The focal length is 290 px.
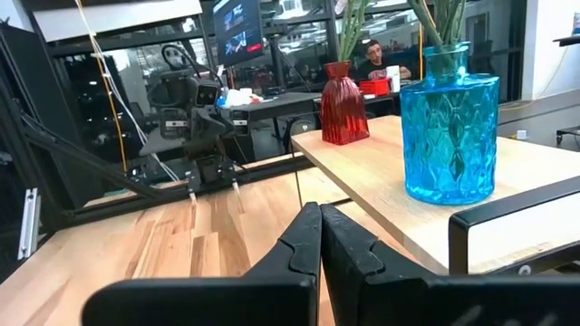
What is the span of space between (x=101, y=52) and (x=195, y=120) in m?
3.336

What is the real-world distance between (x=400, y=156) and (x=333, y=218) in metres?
0.261

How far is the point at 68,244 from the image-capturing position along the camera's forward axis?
0.592 meters

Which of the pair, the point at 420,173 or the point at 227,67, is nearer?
the point at 420,173

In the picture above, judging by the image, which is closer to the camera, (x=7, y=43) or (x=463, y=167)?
(x=463, y=167)

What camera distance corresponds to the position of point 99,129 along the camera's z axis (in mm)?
3227

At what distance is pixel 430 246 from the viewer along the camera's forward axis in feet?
0.552

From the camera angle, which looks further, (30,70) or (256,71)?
(256,71)

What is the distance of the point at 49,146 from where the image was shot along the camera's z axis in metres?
0.629

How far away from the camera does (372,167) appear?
30.6cm

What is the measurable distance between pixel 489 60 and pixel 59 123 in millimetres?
5384

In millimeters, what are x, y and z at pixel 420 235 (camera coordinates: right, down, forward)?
(77, 45, 179)

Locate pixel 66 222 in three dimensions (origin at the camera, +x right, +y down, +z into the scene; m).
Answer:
(-0.531, 0.138, 0.672)

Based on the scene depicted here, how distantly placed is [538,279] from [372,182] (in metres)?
0.240

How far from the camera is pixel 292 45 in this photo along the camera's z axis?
3596mm

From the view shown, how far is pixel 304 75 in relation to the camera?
3.711 metres

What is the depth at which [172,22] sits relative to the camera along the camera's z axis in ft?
10.624

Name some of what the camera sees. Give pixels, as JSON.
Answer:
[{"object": "person", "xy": [371, 55]}]
